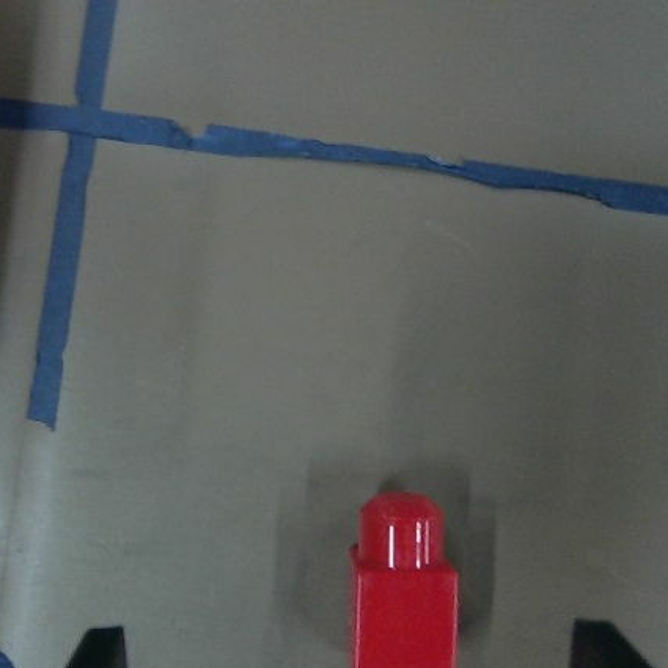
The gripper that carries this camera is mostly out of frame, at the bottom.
camera to the red block distance pls
A) 0.088 m B) 0.221 m C) 0.056 m D) 0.140 m

B) 0.221 m

left or right for the red block
A) left B) right

B) right

